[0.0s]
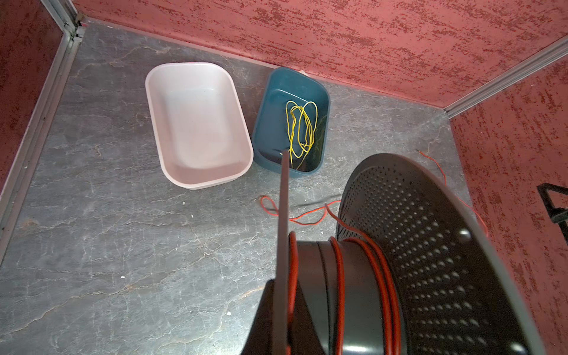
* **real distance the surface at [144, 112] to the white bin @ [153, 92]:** 6 centimetres
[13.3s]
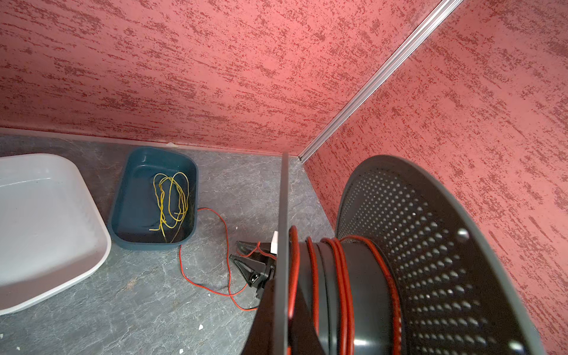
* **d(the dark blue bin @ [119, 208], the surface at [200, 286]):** 25 centimetres
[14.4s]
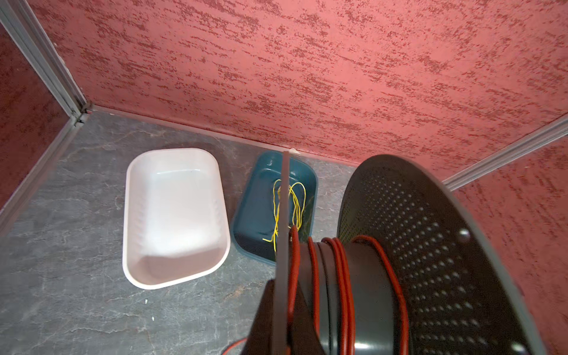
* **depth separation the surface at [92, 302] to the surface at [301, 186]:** 20 centimetres
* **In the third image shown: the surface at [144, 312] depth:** 34 centimetres
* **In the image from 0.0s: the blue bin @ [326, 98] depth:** 51 centimetres
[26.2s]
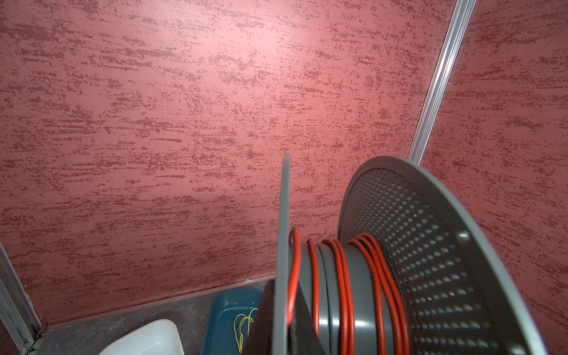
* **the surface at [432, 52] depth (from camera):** 64 centimetres
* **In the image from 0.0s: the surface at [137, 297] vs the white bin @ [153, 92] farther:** the white bin @ [153, 92]
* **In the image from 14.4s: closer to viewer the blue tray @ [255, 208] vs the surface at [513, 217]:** the blue tray @ [255, 208]
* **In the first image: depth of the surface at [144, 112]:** 42 centimetres
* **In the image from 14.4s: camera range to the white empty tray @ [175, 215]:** 42 centimetres
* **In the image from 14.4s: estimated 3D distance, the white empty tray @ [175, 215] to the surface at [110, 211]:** 12 centimetres
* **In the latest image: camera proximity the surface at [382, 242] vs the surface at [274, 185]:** the surface at [382, 242]
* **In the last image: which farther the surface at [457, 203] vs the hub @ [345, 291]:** the hub @ [345, 291]
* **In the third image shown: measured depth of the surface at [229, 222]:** 45 centimetres
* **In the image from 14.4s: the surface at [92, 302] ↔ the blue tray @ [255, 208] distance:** 31 centimetres
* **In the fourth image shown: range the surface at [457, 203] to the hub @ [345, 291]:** 6 centimetres
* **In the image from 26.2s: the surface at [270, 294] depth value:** 8 centimetres
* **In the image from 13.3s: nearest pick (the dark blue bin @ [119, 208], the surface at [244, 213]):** the dark blue bin @ [119, 208]
